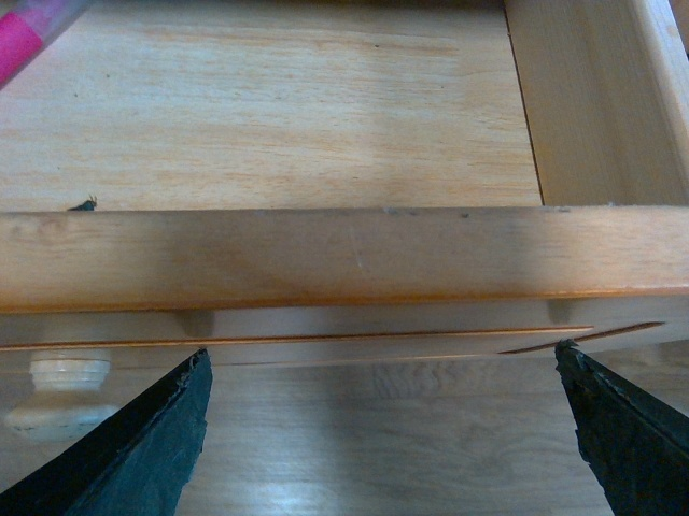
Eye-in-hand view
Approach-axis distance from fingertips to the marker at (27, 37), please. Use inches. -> 5.9 in
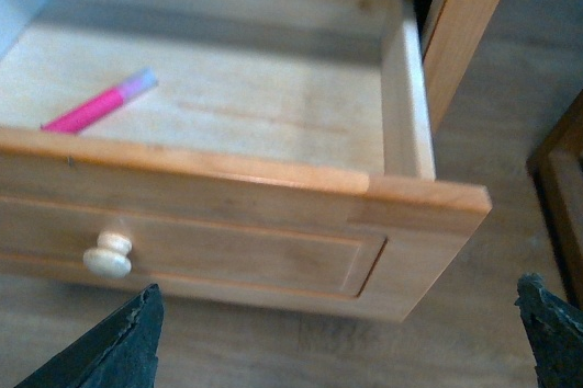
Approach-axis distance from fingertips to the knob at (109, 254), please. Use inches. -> 4.2 in
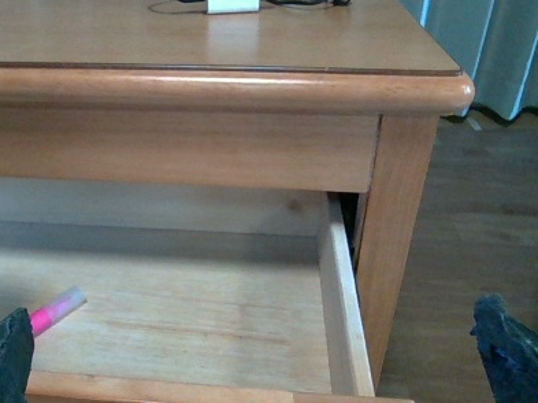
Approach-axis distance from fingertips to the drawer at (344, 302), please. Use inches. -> 7.7 in
